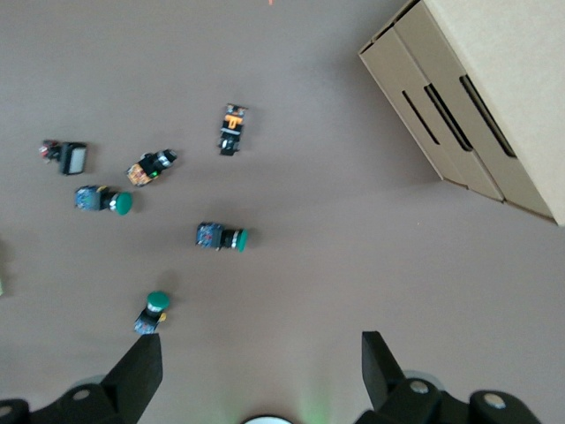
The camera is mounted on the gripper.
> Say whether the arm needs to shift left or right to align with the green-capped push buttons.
left
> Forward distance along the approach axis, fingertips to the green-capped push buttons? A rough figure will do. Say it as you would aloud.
three hundred ninety-one millimetres
